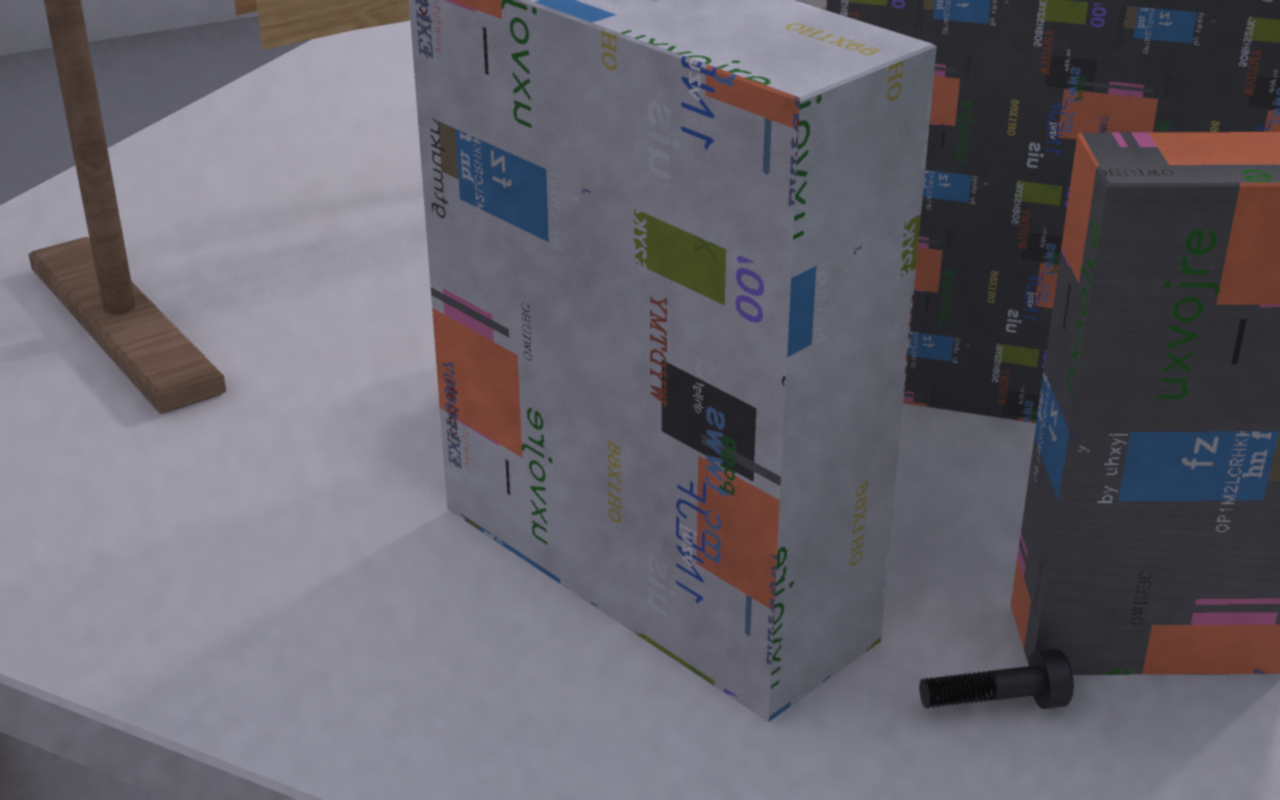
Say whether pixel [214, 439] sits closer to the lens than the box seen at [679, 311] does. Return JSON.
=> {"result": false}
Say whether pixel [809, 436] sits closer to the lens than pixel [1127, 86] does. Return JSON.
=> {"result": true}
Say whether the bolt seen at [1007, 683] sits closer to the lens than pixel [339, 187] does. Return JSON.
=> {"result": true}
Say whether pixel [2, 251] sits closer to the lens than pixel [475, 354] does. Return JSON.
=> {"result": false}
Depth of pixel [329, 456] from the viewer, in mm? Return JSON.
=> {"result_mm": 690}
